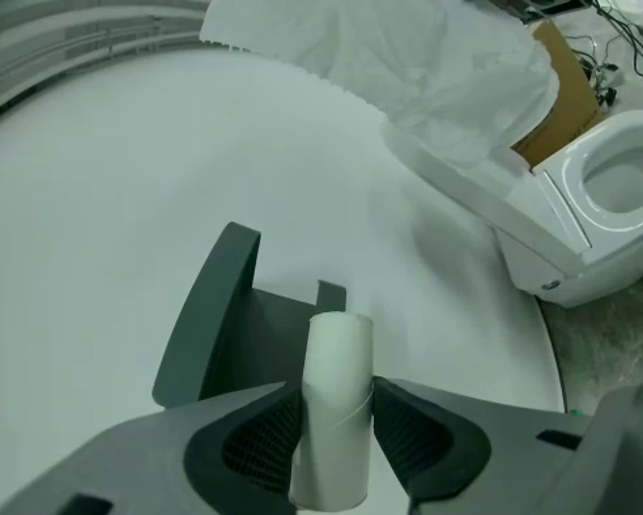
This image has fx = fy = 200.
The point at (x=416, y=421) and the old roll at (x=333, y=405): how much farther off is the second one, in m?
Answer:
0.027 meters.
Tell me the distance from the viewpoint to the point at (x=222, y=149). Measure in m.
Answer:
0.318 meters.
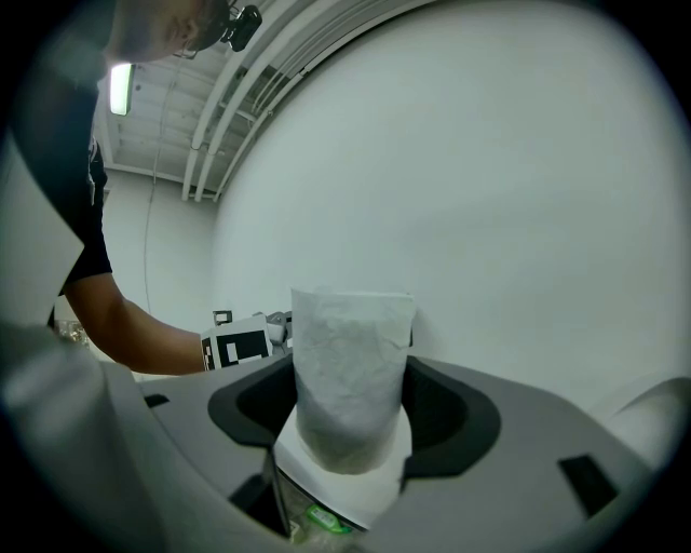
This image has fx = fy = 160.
The full roll at (x=351, y=378) and the point at (x=343, y=180): how much farther off is the second one, in m?
Answer:
0.327 meters.
Tell me the distance from the viewpoint to the point at (x=253, y=149). Measure in m.
Answer:
1.092 meters.
